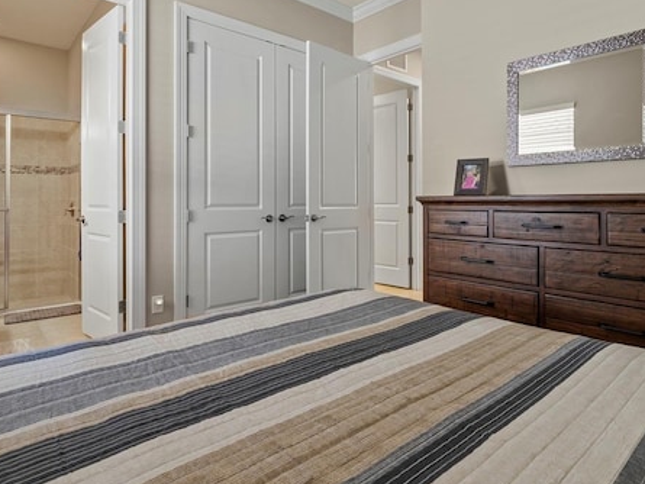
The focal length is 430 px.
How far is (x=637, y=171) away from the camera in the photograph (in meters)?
2.08

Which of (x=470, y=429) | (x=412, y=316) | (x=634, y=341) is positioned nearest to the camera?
(x=470, y=429)

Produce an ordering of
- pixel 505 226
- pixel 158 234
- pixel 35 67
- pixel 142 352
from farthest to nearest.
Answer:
pixel 35 67 > pixel 158 234 > pixel 505 226 > pixel 142 352

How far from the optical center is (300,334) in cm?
126

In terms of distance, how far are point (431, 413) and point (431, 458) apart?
143 mm

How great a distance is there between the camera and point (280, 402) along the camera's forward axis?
842 millimetres

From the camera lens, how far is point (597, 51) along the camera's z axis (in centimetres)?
217

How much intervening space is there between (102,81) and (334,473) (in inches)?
135

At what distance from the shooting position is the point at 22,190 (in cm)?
495

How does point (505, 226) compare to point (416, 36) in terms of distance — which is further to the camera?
point (416, 36)

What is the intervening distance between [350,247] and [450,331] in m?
2.45

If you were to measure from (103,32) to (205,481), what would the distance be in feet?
11.5

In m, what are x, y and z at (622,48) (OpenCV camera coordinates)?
(1.55, -1.00, 2.09)

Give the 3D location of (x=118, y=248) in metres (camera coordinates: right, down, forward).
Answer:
(-1.40, 0.04, 3.08)

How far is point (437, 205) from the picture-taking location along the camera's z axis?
2505 mm

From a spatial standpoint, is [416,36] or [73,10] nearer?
[416,36]

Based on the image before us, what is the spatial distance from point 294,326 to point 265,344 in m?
0.16

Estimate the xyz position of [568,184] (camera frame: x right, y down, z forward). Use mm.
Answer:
(1395, -324, 2346)

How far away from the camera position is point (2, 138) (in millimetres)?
4676

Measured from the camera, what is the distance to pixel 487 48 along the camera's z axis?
269 cm

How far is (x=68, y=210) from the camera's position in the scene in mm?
5053

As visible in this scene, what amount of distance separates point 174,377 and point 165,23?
9.42 feet

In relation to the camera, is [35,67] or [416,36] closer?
[416,36]
